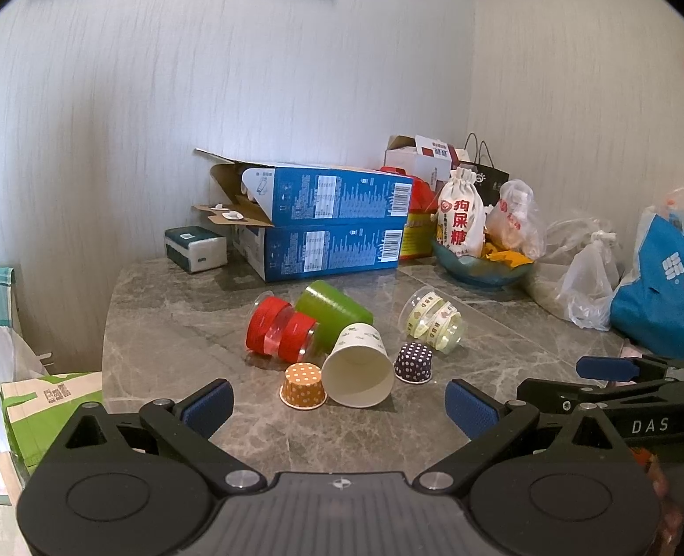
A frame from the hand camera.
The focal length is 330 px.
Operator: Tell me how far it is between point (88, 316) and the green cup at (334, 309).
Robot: 631 millimeters.
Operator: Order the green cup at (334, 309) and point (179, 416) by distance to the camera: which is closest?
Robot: Point (179, 416).
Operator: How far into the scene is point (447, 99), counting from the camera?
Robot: 983 millimeters.
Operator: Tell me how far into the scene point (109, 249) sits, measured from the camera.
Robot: 595 millimeters.
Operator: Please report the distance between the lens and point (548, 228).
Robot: 668 millimeters.
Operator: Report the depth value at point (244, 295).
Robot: 525 millimeters.
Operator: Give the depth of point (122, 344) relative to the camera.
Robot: 357 millimeters.
